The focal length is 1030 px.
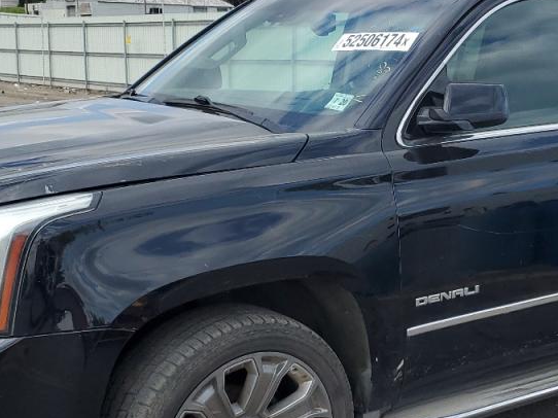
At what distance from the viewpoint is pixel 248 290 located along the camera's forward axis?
11.2ft

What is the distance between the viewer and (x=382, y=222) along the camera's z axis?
137 inches

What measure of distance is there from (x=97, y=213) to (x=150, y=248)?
7.1 inches

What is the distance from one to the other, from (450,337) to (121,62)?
969 inches

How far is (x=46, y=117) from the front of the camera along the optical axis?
4.04m

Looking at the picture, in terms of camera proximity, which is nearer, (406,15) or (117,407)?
(117,407)

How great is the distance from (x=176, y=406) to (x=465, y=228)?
125cm

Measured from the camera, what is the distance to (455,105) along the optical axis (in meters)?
3.58

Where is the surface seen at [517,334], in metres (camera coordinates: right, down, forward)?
(0.93, 0.48, 3.93)

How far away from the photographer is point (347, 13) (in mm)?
4294

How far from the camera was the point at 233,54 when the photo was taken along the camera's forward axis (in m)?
4.61

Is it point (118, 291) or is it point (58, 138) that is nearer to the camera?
point (118, 291)

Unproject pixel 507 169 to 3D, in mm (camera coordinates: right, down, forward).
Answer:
(849, -148, 3808)

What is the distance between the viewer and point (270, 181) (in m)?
3.31

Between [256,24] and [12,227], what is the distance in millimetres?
2107

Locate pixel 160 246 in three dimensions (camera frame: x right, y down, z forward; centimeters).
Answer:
(-34, 11, 305)

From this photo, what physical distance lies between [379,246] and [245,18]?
5.94ft

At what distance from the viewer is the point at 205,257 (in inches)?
122

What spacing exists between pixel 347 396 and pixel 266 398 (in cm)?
34

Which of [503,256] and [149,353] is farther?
[503,256]

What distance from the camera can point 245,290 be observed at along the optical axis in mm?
3411
